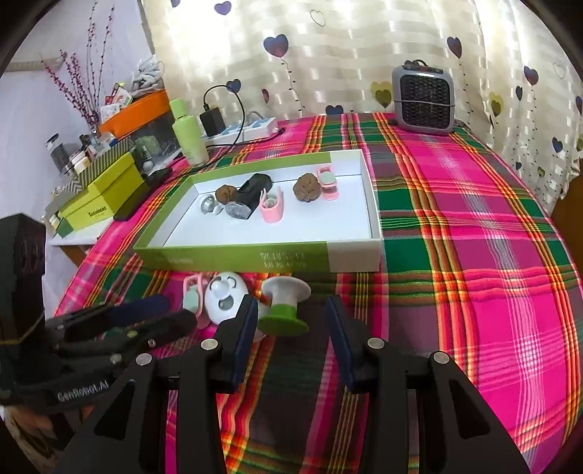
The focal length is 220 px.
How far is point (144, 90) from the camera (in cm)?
40.7
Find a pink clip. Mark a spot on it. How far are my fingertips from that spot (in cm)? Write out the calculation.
Where the fingertips would meet: at (292, 306), depth ≈ 12.9 cm
Pink clip: at (270, 203), depth ≈ 24.0 cm
Forward = object depth - fingertip depth = 24.0 - 12.9 = 11.1 cm
Right of the fingertips ≈ -2.3 cm
Down from the fingertips ≈ -8.1 cm
Straight-line distance = √(forward² + right² + down²) = √(11.1² + (-2.3)² + (-8.1)²) = 13.9 cm
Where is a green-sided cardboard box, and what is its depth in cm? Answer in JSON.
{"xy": [320, 234], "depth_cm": 20.4}
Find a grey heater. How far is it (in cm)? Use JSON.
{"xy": [423, 89], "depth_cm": 26.6}
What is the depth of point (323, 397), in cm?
11.1
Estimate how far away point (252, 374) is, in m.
0.130
